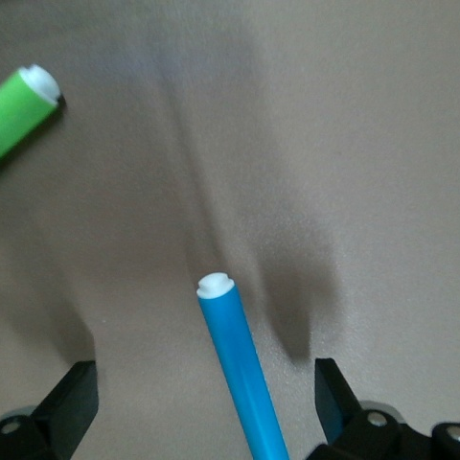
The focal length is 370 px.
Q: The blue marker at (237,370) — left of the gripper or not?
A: nope
